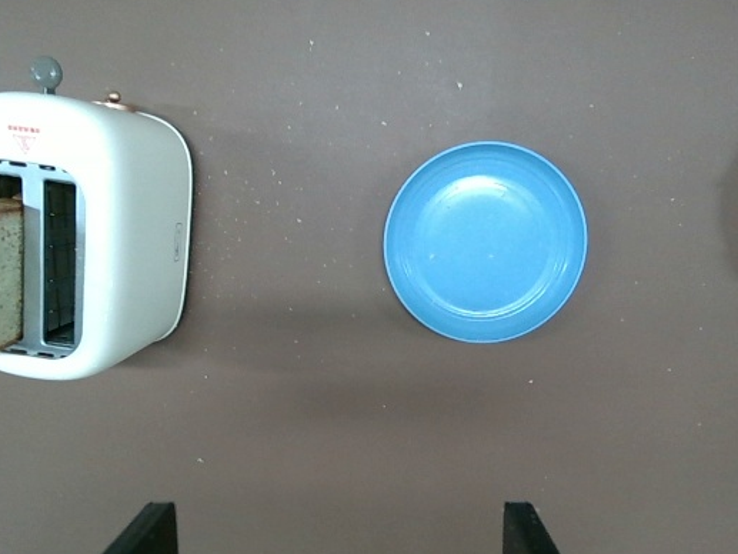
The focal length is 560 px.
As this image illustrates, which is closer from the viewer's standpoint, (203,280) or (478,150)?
(478,150)

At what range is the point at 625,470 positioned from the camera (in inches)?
23.54

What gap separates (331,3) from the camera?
21.27 inches

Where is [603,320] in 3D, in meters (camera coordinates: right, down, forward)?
(0.246, 0.046, 0.574)

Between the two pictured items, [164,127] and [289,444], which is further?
[289,444]

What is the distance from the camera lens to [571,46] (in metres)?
0.535

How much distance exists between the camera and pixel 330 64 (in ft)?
1.800

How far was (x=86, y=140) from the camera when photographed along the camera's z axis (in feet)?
1.351

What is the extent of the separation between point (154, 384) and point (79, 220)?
0.824 feet

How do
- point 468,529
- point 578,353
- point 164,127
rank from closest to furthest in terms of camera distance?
point 164,127
point 578,353
point 468,529

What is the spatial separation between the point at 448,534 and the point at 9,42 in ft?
2.286

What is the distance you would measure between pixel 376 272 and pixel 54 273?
29.2cm

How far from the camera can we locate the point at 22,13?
0.556 m

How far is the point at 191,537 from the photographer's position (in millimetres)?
639

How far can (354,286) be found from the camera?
58.2cm

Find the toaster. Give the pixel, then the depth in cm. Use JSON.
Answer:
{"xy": [130, 226], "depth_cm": 44.2}

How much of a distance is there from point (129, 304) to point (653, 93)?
0.520 m

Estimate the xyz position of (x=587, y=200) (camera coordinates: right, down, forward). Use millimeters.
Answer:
(220, -76, 556)
